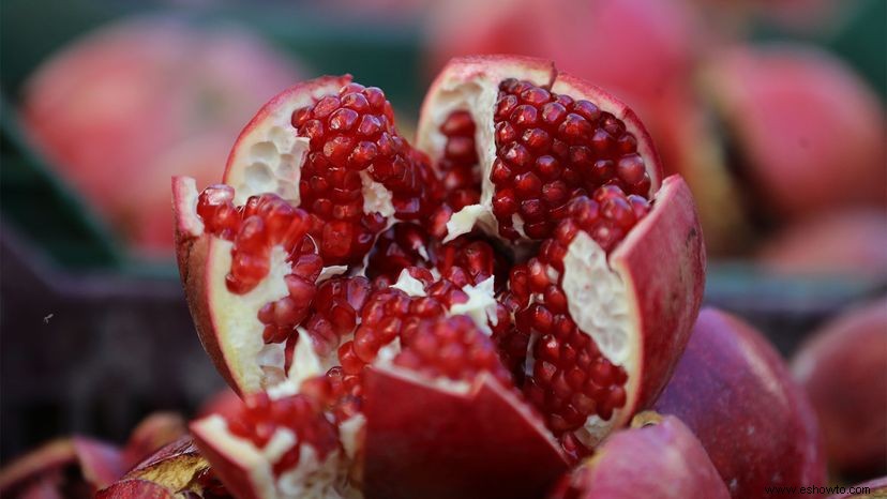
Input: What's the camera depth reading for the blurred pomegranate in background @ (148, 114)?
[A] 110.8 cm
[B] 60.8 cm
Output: B
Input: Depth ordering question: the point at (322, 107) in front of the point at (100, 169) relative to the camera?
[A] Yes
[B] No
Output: A
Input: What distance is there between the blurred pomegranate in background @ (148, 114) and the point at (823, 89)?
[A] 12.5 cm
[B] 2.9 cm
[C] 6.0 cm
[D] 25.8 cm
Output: D
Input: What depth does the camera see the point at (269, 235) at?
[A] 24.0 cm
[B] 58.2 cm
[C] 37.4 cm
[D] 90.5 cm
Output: A
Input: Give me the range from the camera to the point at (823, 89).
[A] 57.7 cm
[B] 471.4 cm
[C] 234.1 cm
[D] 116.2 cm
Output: A
